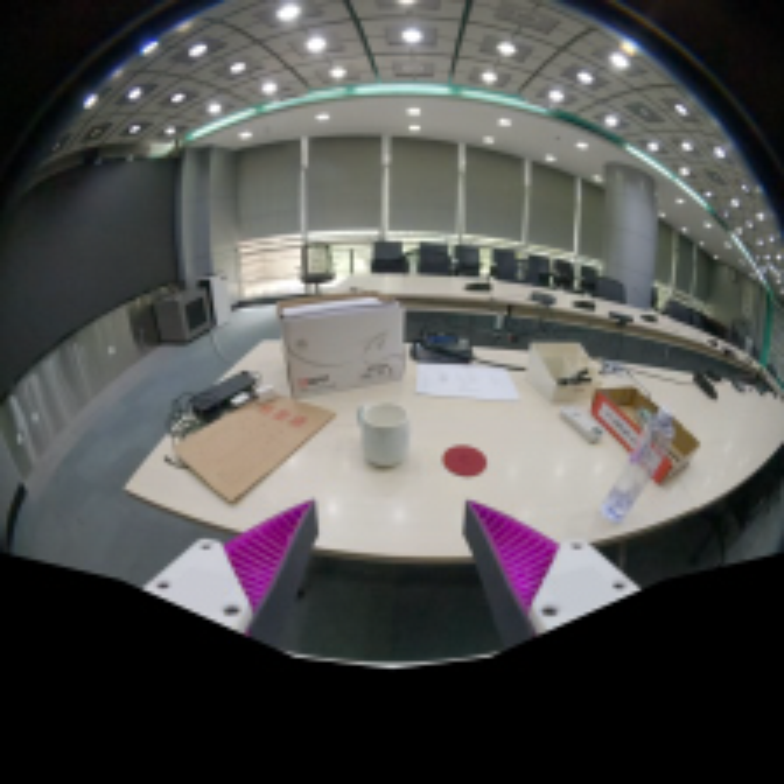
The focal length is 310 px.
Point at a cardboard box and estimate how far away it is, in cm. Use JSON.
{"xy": [334, 344], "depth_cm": 75.6}
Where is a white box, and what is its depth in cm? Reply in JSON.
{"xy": [547, 362], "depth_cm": 87.1}
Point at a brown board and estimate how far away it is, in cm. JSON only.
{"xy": [243, 446], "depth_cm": 60.0}
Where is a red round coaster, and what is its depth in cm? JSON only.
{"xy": [463, 460], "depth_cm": 59.9}
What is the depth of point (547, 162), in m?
4.037
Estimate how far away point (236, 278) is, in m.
4.586
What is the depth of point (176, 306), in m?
3.063
